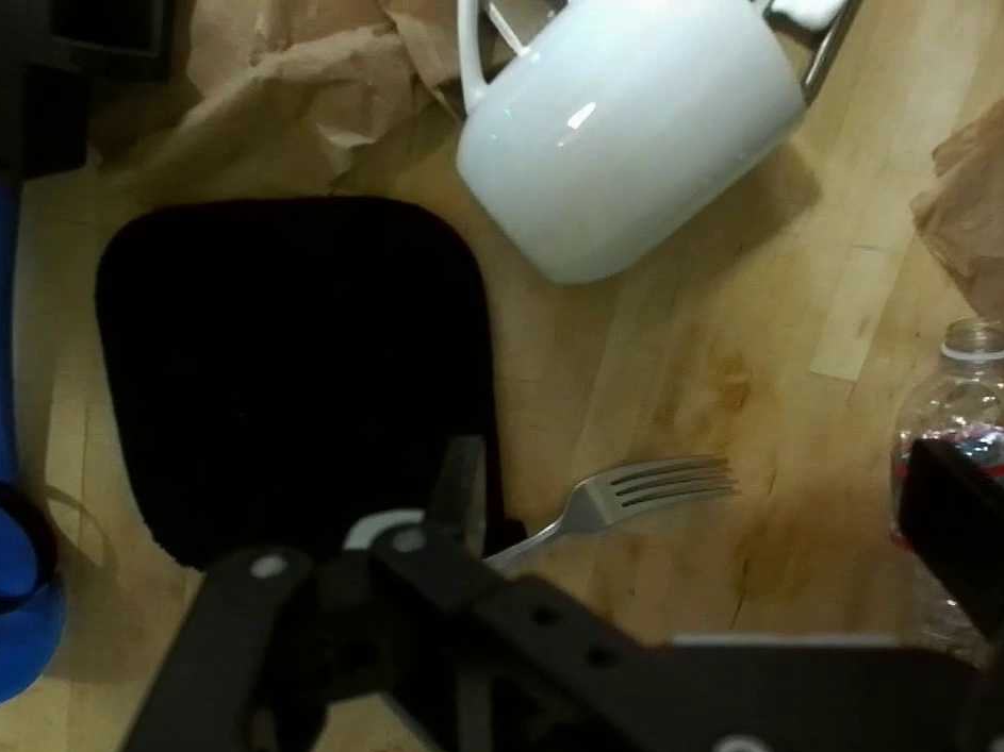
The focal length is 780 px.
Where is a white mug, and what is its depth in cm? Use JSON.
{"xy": [648, 97], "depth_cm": 23.0}
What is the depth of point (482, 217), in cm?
32.0
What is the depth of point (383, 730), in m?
0.40
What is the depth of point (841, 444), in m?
0.37
